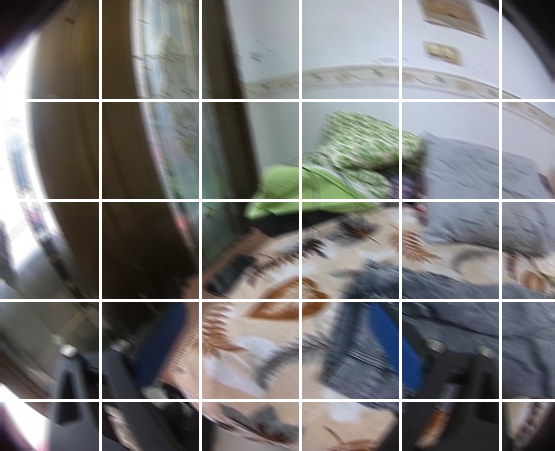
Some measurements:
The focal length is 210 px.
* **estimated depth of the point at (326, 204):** 60.2 cm
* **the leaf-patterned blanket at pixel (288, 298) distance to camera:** 42.6 cm
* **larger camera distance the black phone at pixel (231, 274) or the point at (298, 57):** the point at (298, 57)
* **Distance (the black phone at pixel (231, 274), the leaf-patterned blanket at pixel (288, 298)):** 17.1 cm
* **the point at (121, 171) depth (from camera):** 54.1 cm
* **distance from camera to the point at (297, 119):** 99.9 cm
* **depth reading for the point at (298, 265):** 51.7 cm
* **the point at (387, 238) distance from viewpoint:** 56.2 cm
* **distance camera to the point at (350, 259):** 51.8 cm
